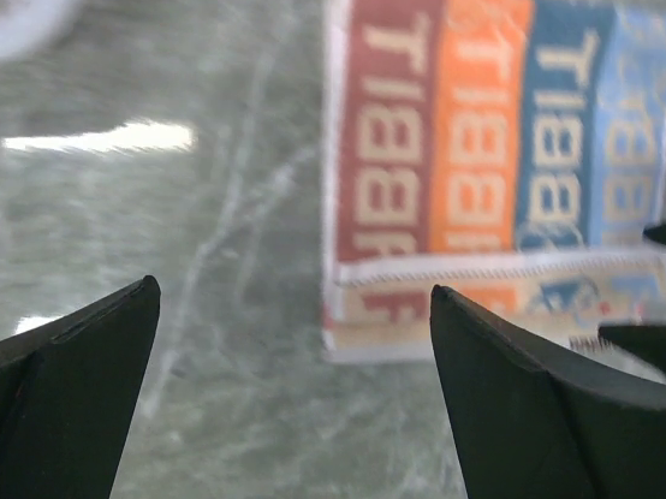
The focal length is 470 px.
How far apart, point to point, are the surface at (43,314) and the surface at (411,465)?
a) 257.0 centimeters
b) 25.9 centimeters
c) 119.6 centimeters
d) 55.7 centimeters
b)
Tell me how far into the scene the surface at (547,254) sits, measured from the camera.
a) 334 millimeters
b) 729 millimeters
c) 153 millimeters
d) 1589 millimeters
a)
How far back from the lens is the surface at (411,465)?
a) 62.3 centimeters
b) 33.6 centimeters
b)
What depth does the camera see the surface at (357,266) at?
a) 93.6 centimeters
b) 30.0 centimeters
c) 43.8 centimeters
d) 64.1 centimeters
b)
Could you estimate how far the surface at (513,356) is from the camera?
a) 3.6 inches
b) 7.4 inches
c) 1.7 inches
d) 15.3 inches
a)
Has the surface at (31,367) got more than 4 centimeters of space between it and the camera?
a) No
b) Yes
b)
